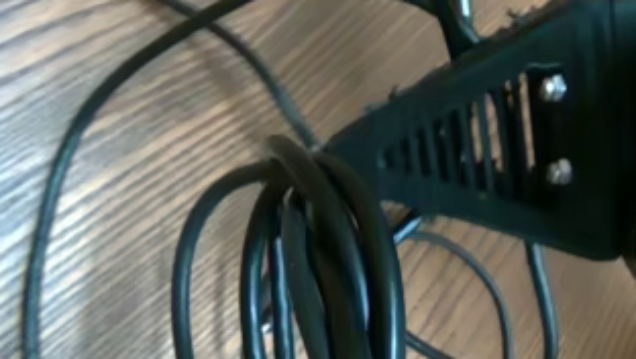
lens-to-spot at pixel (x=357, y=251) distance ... 4.0 in
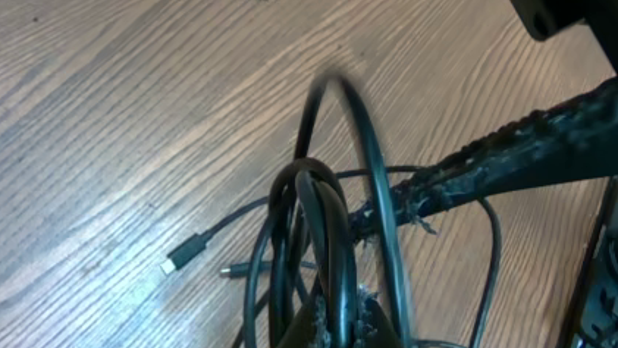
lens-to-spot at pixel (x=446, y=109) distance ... 19.6 in
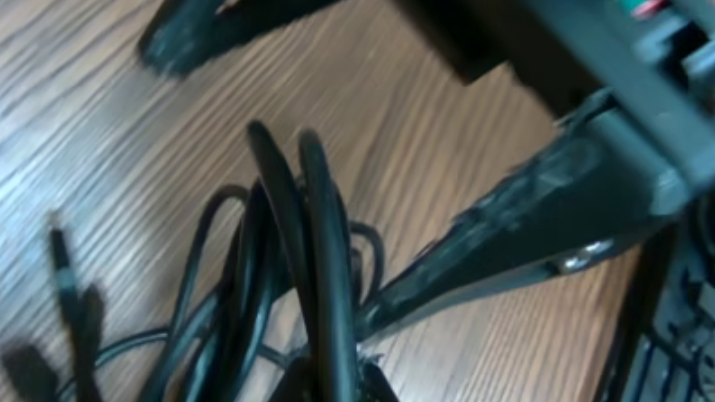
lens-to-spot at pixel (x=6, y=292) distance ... 8.8 in
